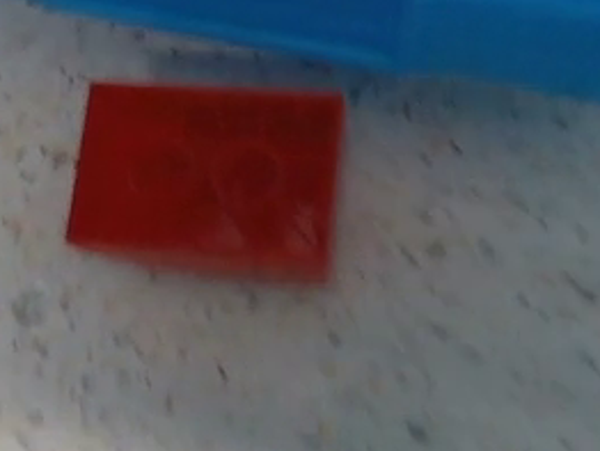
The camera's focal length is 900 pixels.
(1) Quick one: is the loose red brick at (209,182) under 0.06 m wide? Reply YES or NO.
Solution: YES
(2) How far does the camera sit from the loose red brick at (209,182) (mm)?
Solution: 162 mm
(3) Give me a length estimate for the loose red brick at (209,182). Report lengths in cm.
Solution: 5 cm
